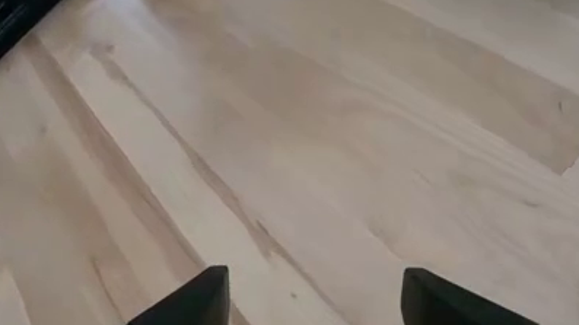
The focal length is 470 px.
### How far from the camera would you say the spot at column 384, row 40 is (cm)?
36.1 centimeters.

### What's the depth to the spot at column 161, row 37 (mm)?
470 millimeters.

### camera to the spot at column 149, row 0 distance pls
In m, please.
0.509 meters.

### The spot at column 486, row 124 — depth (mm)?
296 millimeters.

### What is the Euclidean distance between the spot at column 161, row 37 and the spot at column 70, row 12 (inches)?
6.7 inches.

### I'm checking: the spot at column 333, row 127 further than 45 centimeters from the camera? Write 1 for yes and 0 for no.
0

